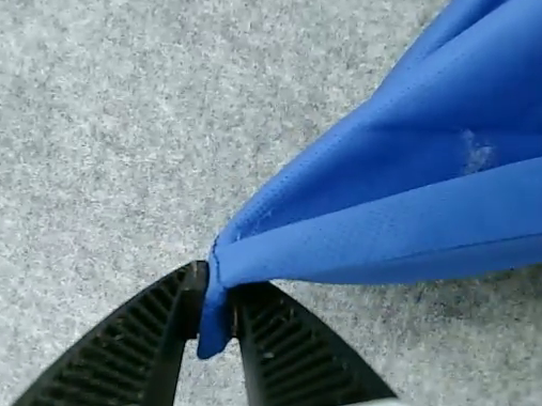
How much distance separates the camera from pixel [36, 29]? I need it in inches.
About 7.6 inches.
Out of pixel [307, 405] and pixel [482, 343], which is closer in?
Pretty sure it's pixel [307, 405].
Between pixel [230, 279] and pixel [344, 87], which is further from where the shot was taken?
pixel [344, 87]
